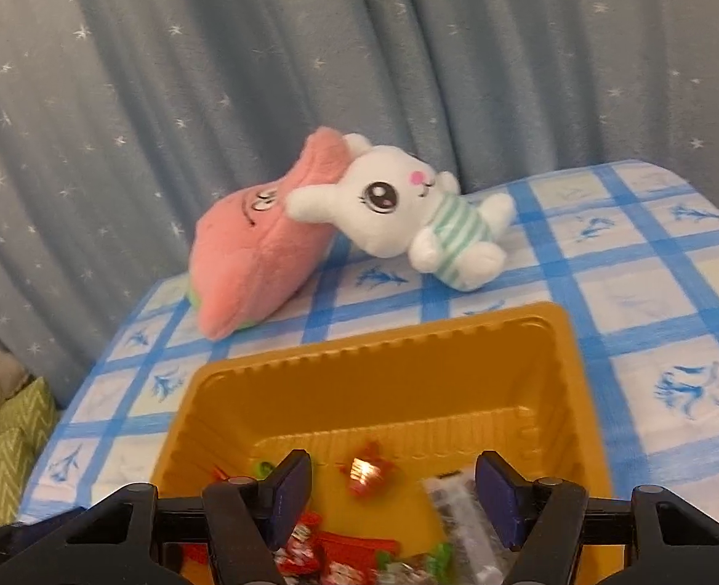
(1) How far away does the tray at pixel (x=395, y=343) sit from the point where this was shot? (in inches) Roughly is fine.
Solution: I'd say 11 in.
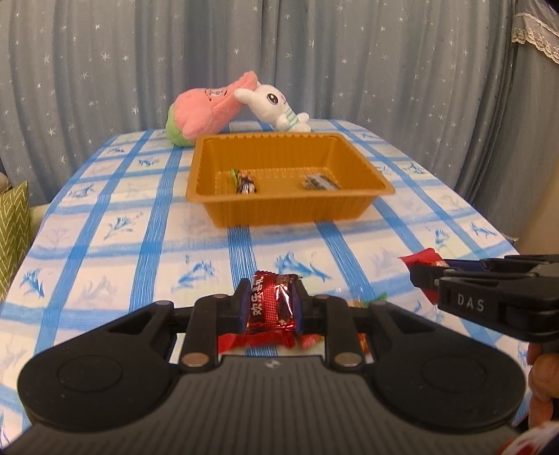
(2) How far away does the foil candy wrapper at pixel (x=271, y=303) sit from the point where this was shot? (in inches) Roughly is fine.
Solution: I'd say 5 in.
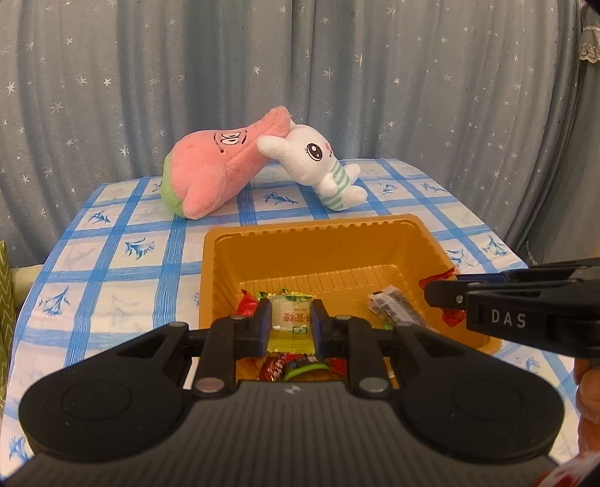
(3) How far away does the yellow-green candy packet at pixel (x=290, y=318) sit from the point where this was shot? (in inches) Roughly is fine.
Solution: I'd say 6 in.
